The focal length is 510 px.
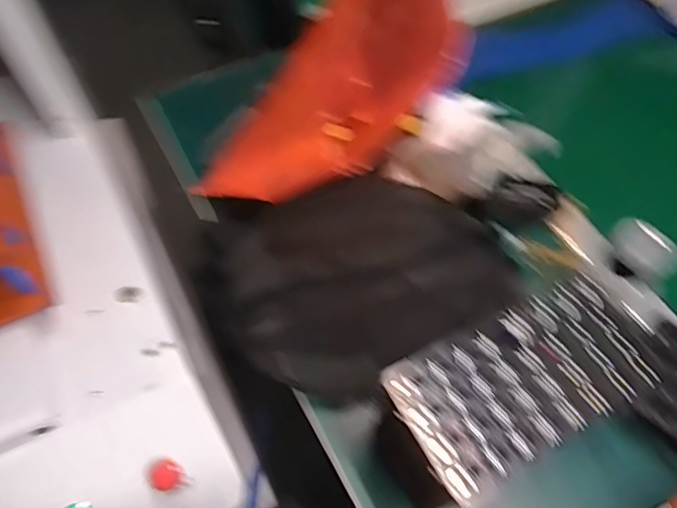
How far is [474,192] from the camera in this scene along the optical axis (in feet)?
1.644

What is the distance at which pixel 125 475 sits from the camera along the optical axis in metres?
0.507

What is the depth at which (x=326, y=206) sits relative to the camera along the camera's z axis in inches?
21.42

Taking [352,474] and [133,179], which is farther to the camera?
[133,179]

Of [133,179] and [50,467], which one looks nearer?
[50,467]

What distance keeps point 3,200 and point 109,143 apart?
372mm

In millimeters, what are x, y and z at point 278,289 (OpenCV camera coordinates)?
(-61, 37, 519)

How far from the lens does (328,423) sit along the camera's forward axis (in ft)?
1.547

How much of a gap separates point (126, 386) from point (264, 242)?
0.654 feet

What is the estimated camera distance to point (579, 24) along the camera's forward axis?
783mm

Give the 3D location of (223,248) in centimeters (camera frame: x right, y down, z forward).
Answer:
(-12.3, -0.6, 55.1)

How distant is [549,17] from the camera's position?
2.605 ft

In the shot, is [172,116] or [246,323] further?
[172,116]

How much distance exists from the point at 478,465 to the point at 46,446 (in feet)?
1.315

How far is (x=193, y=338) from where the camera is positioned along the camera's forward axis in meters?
0.729

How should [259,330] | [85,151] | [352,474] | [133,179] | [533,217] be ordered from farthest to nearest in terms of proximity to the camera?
[133,179] > [85,151] > [533,217] > [259,330] > [352,474]

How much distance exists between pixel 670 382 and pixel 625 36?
0.564 meters

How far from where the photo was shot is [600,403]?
37.0 cm

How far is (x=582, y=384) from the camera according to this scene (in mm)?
379

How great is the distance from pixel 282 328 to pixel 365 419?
12.1 centimetres

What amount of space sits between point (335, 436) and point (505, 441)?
172 millimetres

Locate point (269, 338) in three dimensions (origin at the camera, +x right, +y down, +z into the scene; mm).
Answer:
(-69, 85, 510)

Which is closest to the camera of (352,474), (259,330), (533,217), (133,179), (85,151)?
(352,474)
